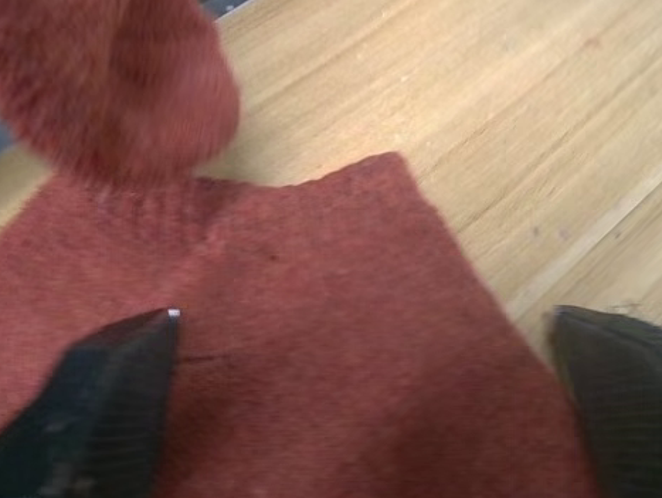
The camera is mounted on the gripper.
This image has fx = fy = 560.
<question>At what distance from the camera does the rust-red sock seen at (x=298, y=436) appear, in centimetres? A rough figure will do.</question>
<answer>That's 8 centimetres.</answer>
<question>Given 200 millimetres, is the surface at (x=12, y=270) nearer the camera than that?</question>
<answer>Yes</answer>
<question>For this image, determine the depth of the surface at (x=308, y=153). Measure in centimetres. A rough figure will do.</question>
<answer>Approximately 12 centimetres.</answer>
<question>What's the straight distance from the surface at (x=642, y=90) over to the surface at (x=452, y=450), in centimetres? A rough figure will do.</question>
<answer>Estimated: 10 centimetres.</answer>
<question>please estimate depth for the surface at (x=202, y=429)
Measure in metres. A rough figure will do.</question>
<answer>It's 0.09 metres away.</answer>
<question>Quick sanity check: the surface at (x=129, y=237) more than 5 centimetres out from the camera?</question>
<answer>Yes</answer>
